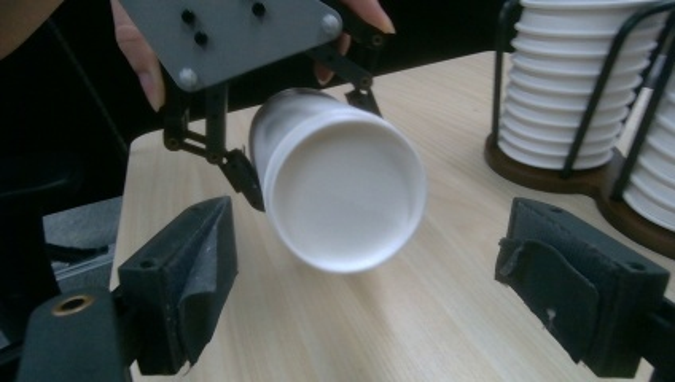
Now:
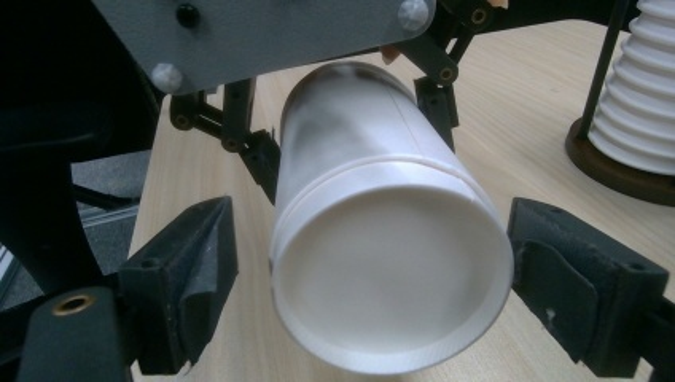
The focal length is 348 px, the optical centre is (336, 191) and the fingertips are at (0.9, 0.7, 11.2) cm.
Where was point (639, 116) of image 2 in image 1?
[528, 126]
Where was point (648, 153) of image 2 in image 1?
[541, 154]
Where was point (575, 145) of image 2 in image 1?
[490, 153]
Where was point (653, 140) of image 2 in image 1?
[542, 143]
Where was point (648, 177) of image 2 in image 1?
[543, 172]
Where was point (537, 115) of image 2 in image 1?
[461, 131]
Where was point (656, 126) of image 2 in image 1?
[542, 132]
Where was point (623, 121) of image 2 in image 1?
[518, 130]
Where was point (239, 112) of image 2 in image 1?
[218, 131]
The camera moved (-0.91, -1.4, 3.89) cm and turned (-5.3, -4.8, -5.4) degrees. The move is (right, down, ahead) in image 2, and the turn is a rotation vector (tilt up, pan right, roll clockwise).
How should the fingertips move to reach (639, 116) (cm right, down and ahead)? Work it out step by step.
Same point in image 1: (528, 126)
Lens distortion: small
With the camera's turn undone = (528, 126) rotated by (5.3, 4.8, 5.4) degrees = (580, 109)
Shift in x = 580 - 639 = -59 px
Pixels from centre = 580 - 336 = 244 px
Depth = (focal length · move right - pixels from centre · move ahead) / shift = (348 · (-0.91) - 244 · 3.89) / (-59) = (-316.68 - 949.16) / (-59) = -1265.84 / (-59) = 21.5 cm
Right of the camera ≈ 18.9 cm
Down from the camera ≈ -4.7 cm
Offset = (right, down, depth) - fingertips = (18.9, -4.7, 21.5) - (0.9, 0.7, 11.2) = (18.0, -5.4, 10.3) cm
Is that point where the fingertips would close? no
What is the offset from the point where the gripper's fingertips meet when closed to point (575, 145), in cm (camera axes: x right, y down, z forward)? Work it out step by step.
Same point in image 1: (490, 153)
Lens distortion: small
With the camera's turn undone = (490, 153) rotated by (5.3, 4.8, 5.4) degrees = (533, 135)
Shift in x = 533 - 575 = -42 px
Pixels from centre = 533 - 336 = 197 px
Depth = (focal length · move right - pixels from centre · move ahead) / shift = (348 · (-0.91) - 197 · 3.89) / (-42) = (-316.68 - 766.33) / (-42) = -1083.01 / (-42) = 25.8 cm
Right of the camera ≈ 17.9 cm
Down from the camera ≈ -3.4 cm
Offset = (right, down, depth) - fingertips = (17.9, -3.4, 25.8) - (0.9, 0.7, 11.2) = (17.0, -4.1, 14.6) cm
Is that point where the fingertips would close? no
